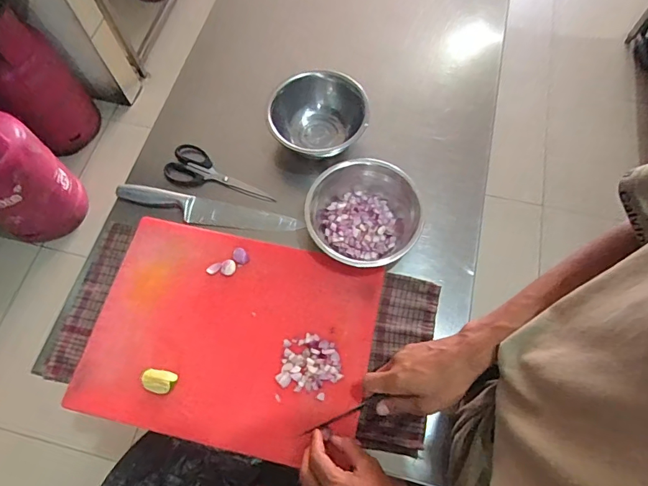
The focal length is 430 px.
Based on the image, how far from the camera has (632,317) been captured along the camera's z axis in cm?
30.4

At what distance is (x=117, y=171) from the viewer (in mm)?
1603

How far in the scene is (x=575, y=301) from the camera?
1.312ft

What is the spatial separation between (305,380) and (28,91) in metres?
1.578

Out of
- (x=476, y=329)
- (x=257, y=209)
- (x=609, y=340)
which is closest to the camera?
(x=609, y=340)

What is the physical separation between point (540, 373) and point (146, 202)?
0.607 metres

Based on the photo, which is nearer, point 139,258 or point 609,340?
point 609,340

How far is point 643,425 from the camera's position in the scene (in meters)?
0.266

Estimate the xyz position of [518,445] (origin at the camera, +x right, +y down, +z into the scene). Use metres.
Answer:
(0.175, 0.182, 0.388)

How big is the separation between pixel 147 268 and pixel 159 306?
0.065 metres

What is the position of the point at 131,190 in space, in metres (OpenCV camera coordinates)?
(-0.314, -0.086, 0.704)

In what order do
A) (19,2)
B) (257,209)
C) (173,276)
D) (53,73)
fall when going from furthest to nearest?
(53,73), (19,2), (257,209), (173,276)

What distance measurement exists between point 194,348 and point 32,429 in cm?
117.4

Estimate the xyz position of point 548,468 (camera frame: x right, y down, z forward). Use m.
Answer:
(0.178, 0.179, 0.341)

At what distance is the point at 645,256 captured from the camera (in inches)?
13.17

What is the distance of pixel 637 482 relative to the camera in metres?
0.257

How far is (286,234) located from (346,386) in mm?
247

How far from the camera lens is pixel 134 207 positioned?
0.704 meters

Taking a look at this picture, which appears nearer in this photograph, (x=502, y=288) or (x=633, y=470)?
(x=633, y=470)

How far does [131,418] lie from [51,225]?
1247mm

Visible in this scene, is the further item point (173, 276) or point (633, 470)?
point (173, 276)

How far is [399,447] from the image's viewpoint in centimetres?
56.9

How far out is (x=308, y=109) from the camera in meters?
0.743
